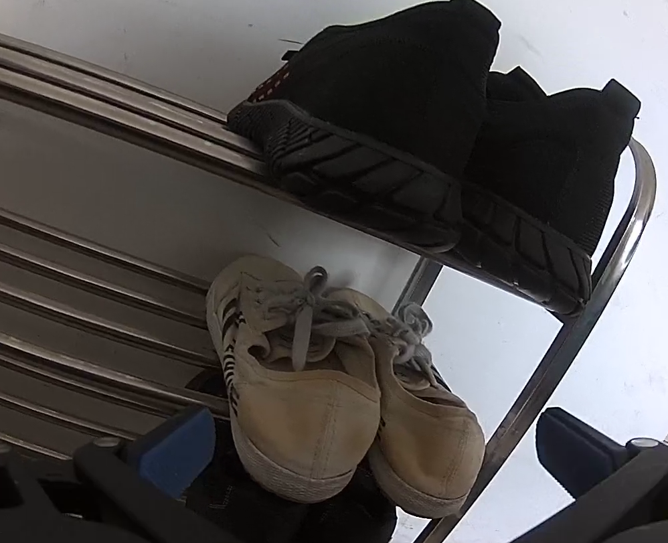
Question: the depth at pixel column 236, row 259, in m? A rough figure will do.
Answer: 0.47

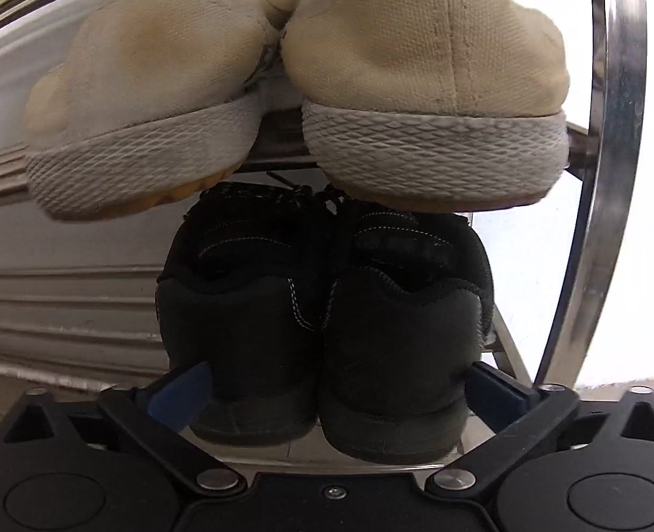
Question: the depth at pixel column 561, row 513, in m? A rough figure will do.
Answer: 0.04

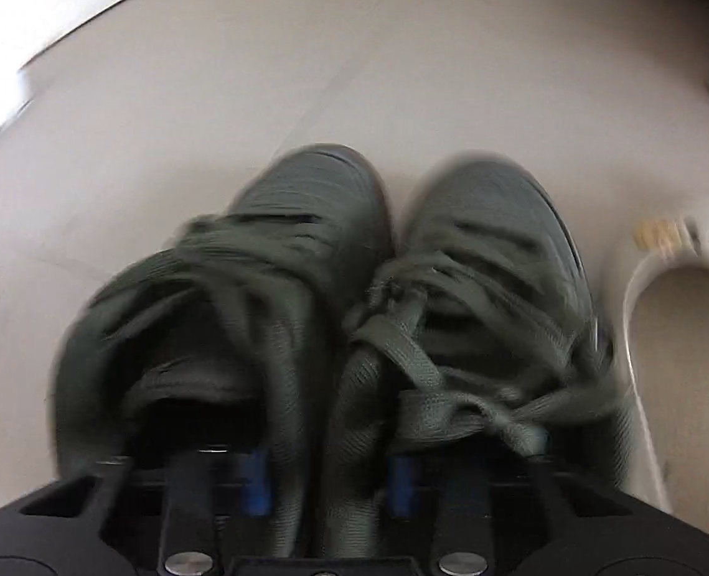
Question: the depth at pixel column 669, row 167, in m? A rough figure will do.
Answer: 0.32

